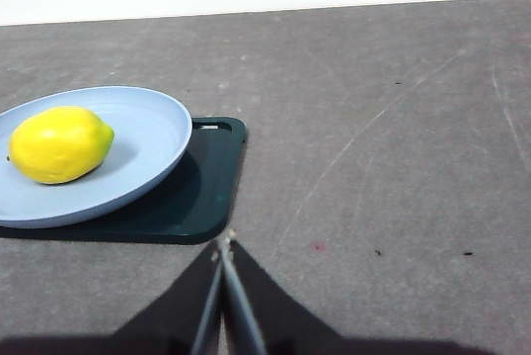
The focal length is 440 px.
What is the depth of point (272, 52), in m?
0.574
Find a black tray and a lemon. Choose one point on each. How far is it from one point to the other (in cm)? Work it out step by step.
Black tray: pixel (186, 210), depth: about 32.1 cm
Lemon: pixel (60, 143), depth: about 32.7 cm
Gap across the image: about 10.4 cm
Depth gap = 32.7 - 32.1 = 0.6 cm
Straight-line distance = sqrt(gap across the image^2 + depth gap^2) = sqrt(10.4^2 + 0.6^2) = 10.4 cm
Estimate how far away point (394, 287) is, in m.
0.256
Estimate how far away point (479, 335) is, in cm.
22.7
